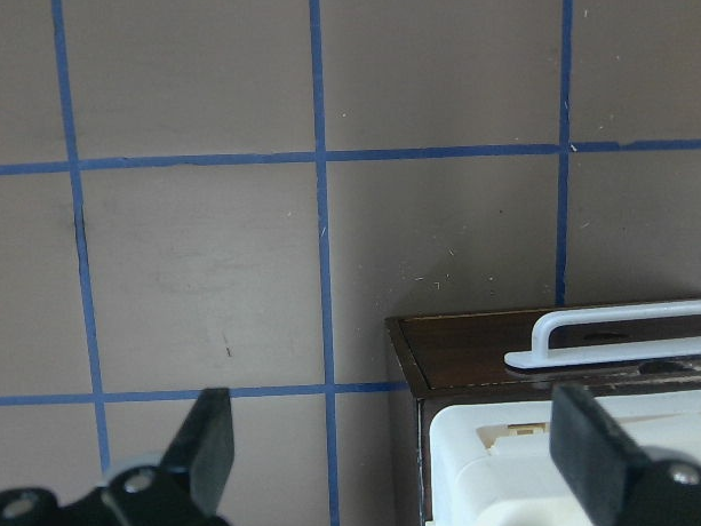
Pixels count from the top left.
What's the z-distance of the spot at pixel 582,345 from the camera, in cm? 41.9 cm.
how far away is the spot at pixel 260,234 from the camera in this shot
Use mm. 530 mm.
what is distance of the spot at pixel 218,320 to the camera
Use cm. 54.2 cm.
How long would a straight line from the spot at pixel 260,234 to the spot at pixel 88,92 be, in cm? 21.0 cm.
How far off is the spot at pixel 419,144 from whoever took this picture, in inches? 20.5 in.
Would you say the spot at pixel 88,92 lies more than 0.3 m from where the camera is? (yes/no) Yes.
